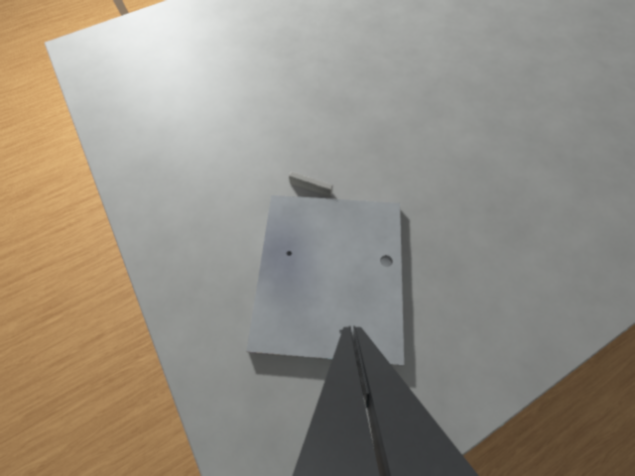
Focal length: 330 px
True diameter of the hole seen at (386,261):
1.6 centimeters
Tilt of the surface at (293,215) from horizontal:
0°
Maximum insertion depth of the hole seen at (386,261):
1.0 centimeters
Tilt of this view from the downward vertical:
24°
